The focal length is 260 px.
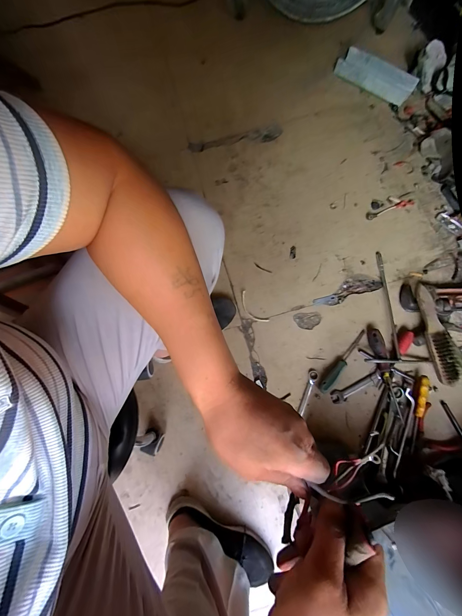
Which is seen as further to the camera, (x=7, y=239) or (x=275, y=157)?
(x=275, y=157)

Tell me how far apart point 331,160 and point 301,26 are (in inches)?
22.13

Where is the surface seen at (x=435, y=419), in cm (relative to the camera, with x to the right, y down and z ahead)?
(49.3, 26.9, 61.9)

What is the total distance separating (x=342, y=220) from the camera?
745 millimetres

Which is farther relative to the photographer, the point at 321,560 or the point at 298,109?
the point at 298,109

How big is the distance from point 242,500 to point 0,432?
61.2 cm

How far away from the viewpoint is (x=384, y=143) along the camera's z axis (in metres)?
0.803

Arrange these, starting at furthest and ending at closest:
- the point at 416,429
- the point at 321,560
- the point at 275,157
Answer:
the point at 275,157
the point at 416,429
the point at 321,560

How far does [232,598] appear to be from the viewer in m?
0.438

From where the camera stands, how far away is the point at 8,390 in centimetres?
13.9

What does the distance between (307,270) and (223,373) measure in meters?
0.570

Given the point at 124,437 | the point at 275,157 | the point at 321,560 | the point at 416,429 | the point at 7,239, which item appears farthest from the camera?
the point at 275,157

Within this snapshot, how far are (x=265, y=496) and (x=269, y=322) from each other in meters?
0.408

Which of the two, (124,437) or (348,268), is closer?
(124,437)

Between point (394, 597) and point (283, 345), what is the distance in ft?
1.460

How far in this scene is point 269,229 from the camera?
2.445ft

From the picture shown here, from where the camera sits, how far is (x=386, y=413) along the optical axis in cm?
61.2

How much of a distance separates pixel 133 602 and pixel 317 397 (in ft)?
1.610

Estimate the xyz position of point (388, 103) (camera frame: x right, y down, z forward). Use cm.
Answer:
(51.2, -66.4, 83.4)

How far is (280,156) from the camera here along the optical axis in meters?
0.789

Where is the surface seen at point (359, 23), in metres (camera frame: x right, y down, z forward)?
(0.446, -0.982, 0.887)

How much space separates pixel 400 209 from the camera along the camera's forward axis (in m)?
0.741

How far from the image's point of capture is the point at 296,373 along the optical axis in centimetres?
65.2
